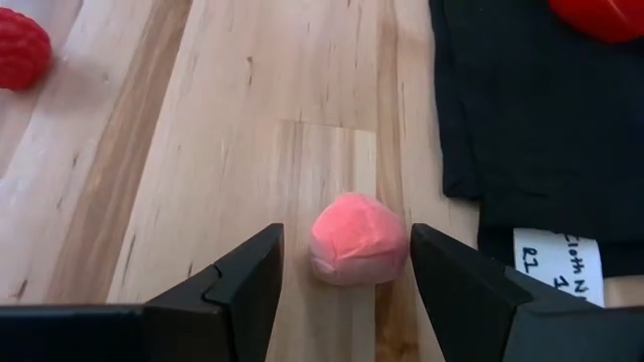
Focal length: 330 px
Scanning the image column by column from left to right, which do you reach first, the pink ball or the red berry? the red berry
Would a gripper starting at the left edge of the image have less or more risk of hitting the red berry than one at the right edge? more
